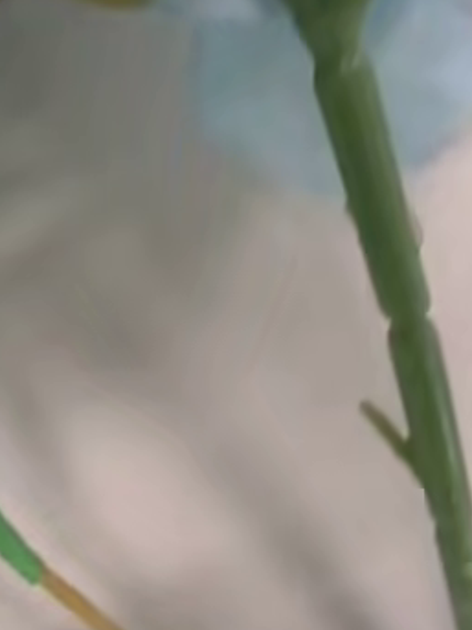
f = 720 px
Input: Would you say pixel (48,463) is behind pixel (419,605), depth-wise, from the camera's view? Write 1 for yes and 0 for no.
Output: 0
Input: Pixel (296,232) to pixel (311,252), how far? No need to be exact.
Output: Approx. 4 mm.
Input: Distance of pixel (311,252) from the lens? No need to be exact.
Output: Approx. 117 mm.
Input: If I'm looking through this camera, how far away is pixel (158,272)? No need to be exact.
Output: Approx. 110 mm.
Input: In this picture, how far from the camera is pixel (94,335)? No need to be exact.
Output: Approx. 109 mm.
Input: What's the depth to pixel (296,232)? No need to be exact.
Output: Approx. 116 mm.
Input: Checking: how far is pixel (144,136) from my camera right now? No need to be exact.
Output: Approx. 106 mm.
